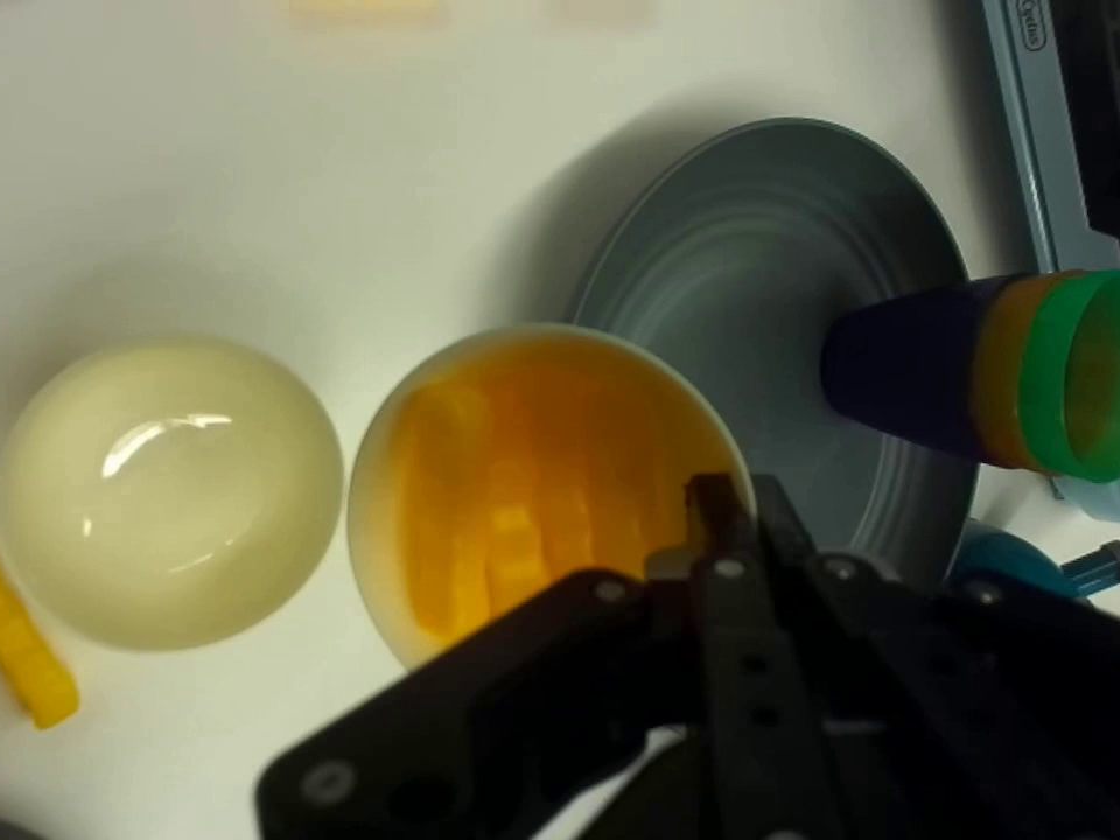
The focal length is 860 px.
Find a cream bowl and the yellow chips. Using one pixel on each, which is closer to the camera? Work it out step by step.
Cream bowl: at (173, 497), depth ≈ 23.7 cm
Yellow chips: at (518, 524), depth ≈ 17.4 cm
Depths: 17.4 < 23.7
Answer: yellow chips
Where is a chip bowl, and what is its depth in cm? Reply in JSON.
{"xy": [382, 513], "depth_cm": 17.4}
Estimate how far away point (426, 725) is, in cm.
9.5
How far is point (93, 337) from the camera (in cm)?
23.5
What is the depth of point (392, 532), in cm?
17.3
